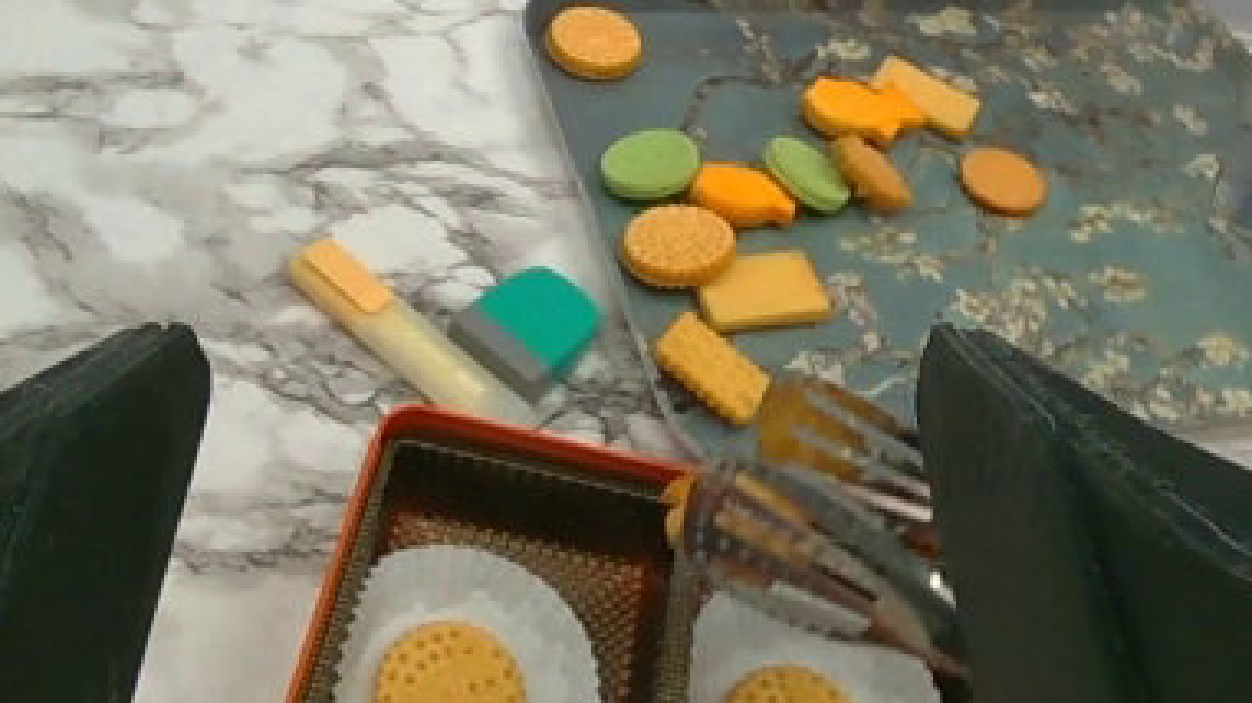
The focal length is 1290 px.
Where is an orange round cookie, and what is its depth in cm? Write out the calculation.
Pixel: (448, 688)
Edges: (372, 701), (524, 701)
Apparent span = 524 - 372 = 152 px
Real span ≈ 4.7 cm
Depth = focal length × real span / apparent span = 1290 × 4.7 / 152 = 39.9 cm
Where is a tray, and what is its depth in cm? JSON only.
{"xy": [1191, 320], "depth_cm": 60.9}
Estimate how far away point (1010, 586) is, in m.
0.117
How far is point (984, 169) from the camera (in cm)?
64.3
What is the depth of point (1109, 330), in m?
0.593
